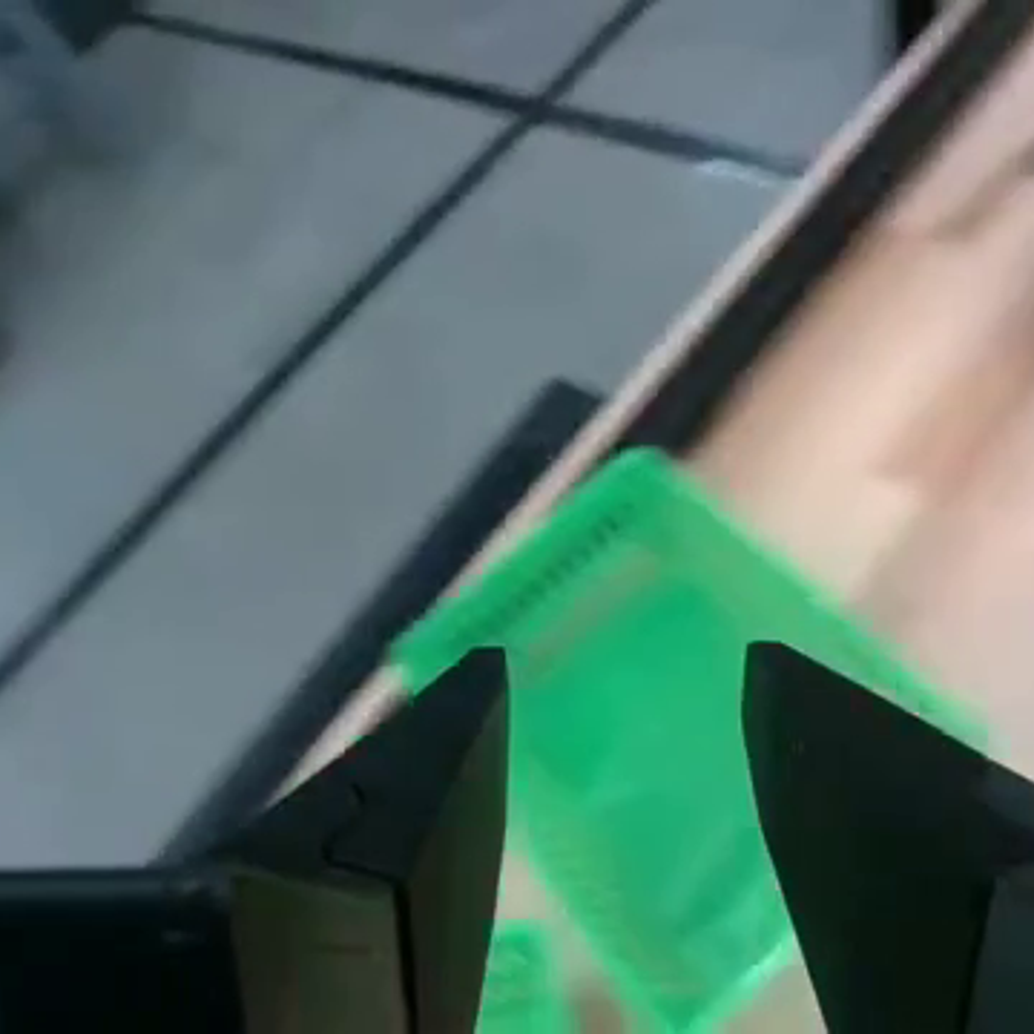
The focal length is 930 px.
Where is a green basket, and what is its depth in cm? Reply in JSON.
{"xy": [644, 616], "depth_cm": 35.2}
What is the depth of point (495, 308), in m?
1.764
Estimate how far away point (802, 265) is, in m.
0.413
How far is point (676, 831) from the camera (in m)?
0.309
